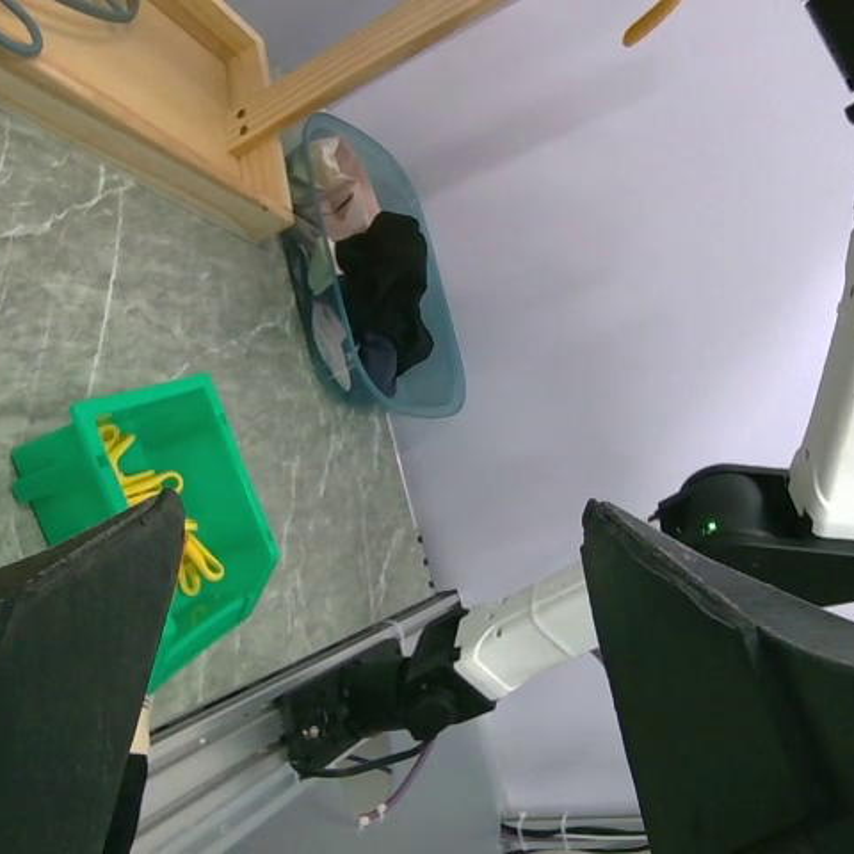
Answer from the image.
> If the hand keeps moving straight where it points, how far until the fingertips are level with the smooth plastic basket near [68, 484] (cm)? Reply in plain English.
Ignoring sideways offset, the smooth plastic basket near [68, 484] is ahead of the fingertips along the tool axis by 14.8 centimeters.
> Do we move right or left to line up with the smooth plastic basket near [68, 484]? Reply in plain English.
Horizontally, the smooth plastic basket near [68, 484] is offset from the gripper to the left.
